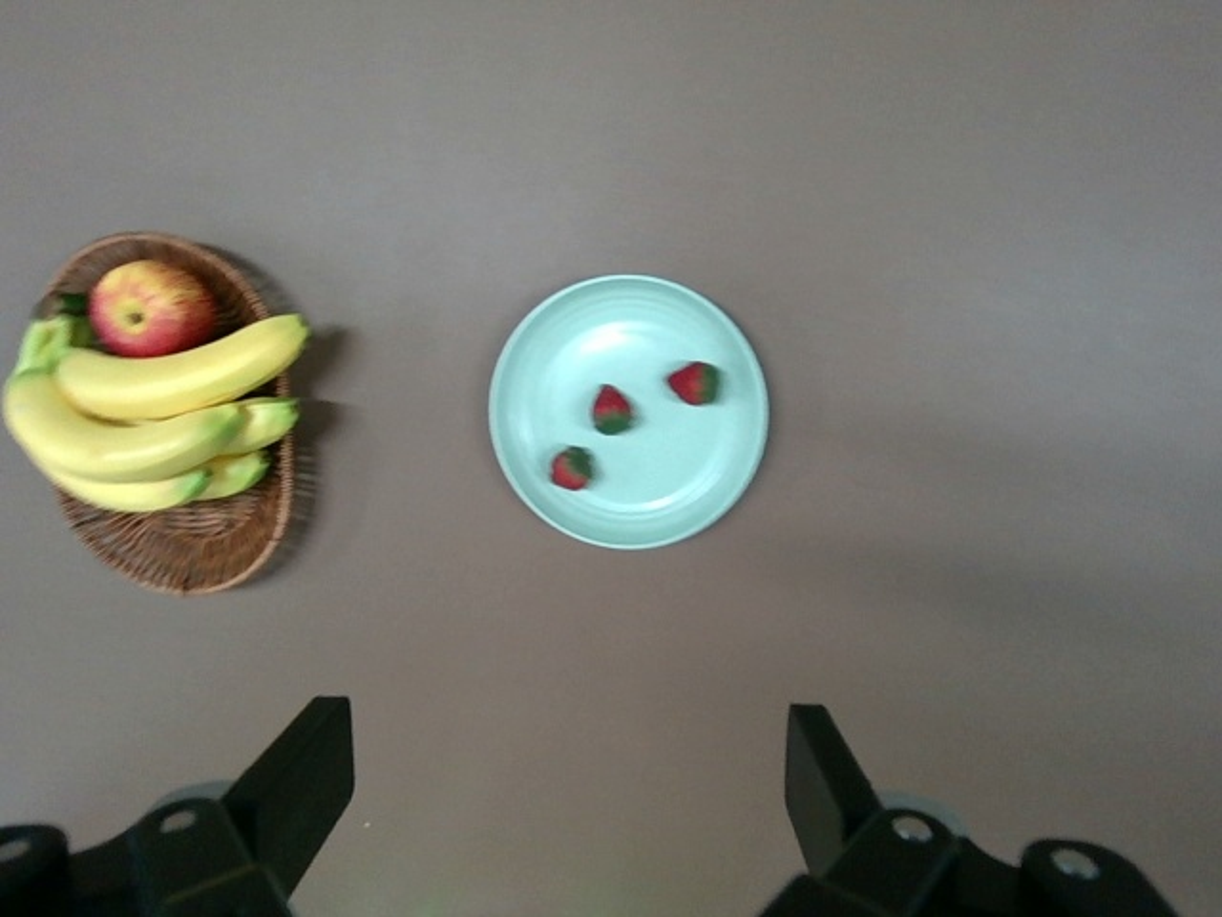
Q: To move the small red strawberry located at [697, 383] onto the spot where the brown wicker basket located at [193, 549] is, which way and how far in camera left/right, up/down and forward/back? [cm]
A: left by 40.7, down by 12.7, forward by 8.4
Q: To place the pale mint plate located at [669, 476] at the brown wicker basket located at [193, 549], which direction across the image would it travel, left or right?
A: left
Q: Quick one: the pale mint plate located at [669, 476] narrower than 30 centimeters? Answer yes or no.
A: Yes
